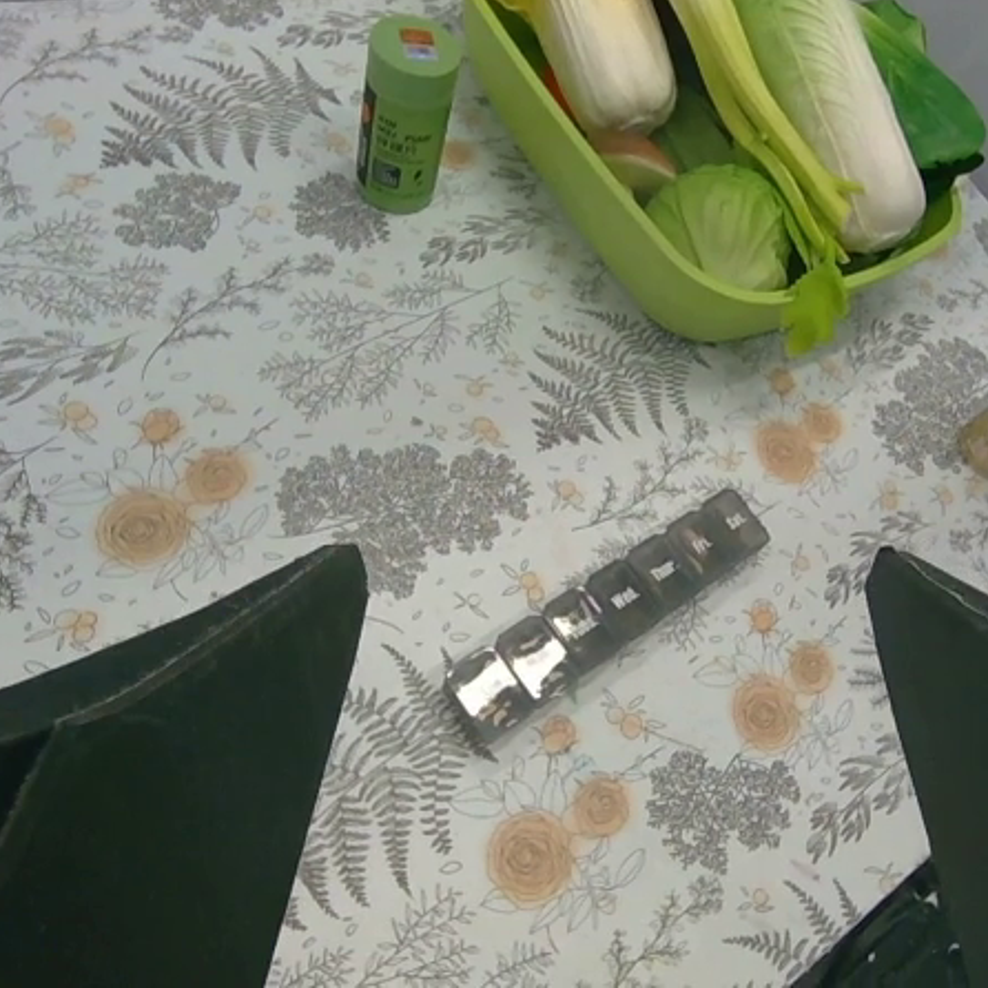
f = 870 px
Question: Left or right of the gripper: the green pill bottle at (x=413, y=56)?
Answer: left

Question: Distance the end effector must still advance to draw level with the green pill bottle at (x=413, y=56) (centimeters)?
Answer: 38.6 cm

